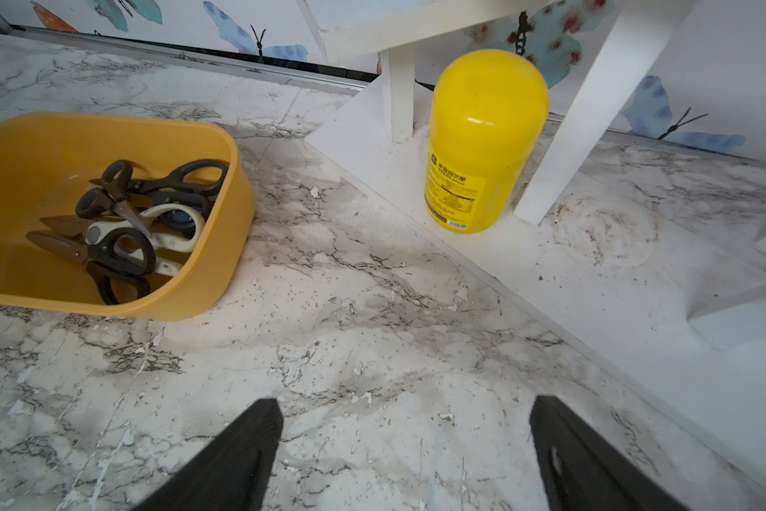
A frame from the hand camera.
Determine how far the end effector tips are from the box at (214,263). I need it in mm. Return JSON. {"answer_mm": 196}
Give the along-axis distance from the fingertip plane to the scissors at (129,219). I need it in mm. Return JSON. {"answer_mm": 160}
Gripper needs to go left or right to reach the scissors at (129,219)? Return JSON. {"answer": "left"}
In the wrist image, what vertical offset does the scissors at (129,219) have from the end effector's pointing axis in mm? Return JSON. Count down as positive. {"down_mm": -3}
